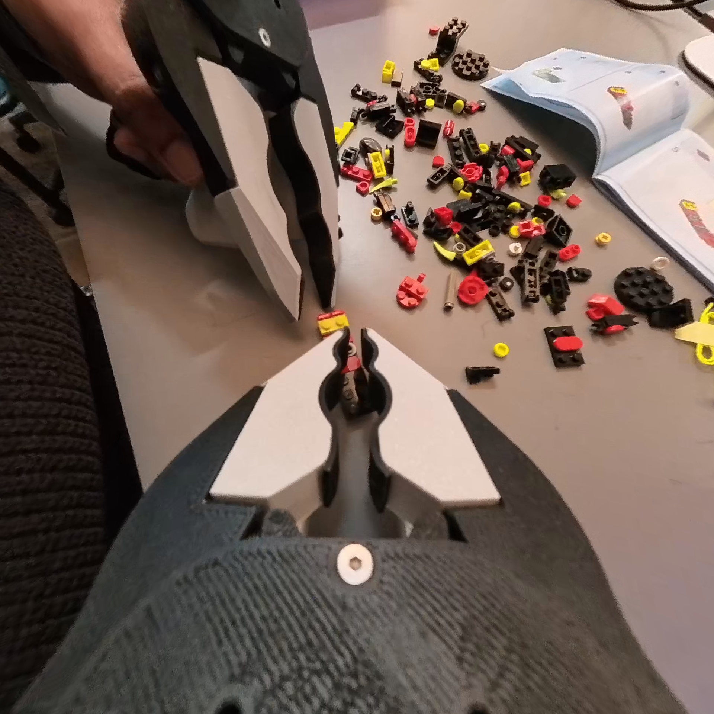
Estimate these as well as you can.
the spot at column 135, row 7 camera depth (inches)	3.6
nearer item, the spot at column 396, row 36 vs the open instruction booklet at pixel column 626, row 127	open instruction booklet at pixel column 626, row 127
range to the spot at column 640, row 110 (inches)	8.4
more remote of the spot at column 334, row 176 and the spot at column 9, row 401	spot at column 334, row 176
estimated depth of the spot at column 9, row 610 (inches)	3.6
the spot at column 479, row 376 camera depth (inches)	6.5
